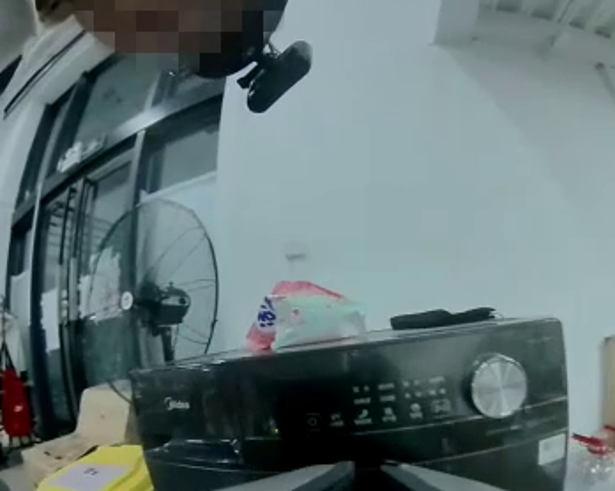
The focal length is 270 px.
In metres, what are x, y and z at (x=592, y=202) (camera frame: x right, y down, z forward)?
(1.350, -0.337, 0.918)

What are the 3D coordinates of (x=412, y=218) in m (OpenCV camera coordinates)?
(0.438, -0.132, 1.120)

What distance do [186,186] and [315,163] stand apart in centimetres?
113.3

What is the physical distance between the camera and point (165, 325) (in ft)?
3.432

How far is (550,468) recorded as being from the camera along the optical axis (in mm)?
154

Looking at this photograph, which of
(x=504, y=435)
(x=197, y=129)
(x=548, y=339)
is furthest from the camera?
(x=197, y=129)

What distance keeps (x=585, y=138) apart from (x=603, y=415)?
4.827 ft

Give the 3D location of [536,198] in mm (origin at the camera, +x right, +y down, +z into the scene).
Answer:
(1012, -289, 999)

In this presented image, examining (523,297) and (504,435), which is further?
(523,297)

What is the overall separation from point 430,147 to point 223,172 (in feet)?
3.297

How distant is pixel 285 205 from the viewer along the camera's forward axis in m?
1.296

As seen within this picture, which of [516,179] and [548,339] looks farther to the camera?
[516,179]

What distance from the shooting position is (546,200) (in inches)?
38.71

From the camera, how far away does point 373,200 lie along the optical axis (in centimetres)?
118.8

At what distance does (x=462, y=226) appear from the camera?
3.452 feet

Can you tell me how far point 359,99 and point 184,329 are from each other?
4.671 feet

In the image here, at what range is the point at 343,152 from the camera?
129.4 centimetres

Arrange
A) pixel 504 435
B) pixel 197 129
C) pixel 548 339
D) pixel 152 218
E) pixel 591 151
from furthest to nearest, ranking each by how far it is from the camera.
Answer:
1. pixel 197 129
2. pixel 152 218
3. pixel 591 151
4. pixel 548 339
5. pixel 504 435

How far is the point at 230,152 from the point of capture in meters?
1.474

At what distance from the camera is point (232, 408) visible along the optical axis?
280 millimetres

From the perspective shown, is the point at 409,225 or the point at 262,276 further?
the point at 262,276

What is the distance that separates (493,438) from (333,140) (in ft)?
4.405

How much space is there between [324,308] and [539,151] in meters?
1.384
